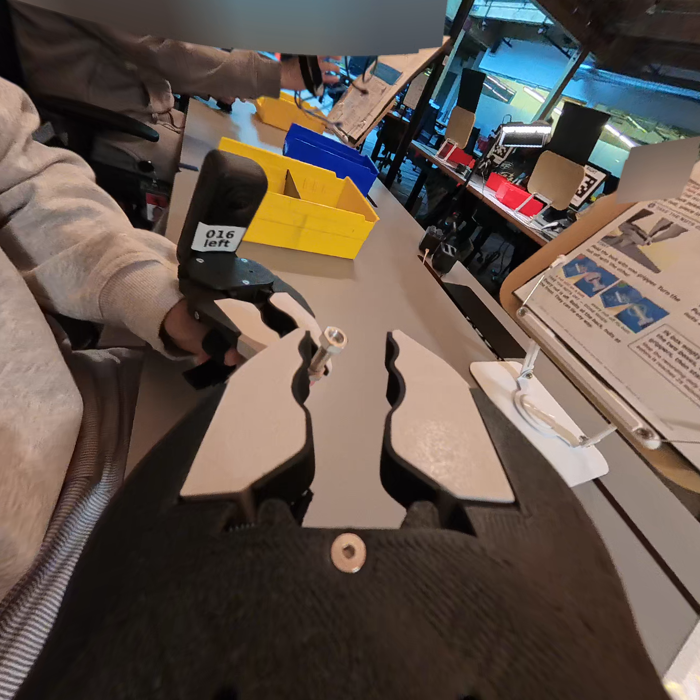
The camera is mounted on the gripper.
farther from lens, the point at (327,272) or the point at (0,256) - the point at (327,272)
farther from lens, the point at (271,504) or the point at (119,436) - the point at (119,436)
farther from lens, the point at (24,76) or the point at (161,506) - the point at (24,76)
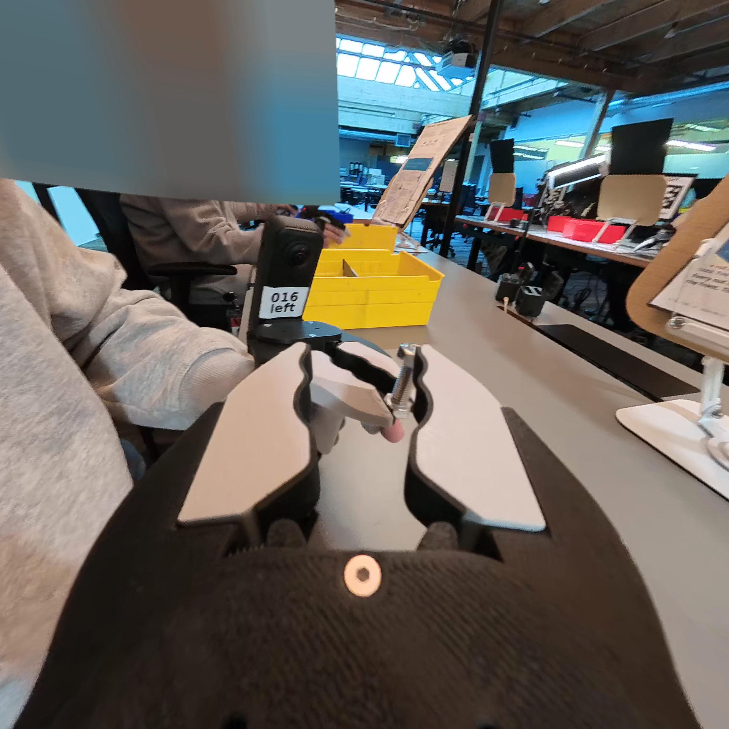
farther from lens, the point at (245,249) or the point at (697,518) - the point at (245,249)
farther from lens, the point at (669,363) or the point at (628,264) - the point at (628,264)
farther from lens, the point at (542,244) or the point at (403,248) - the point at (542,244)
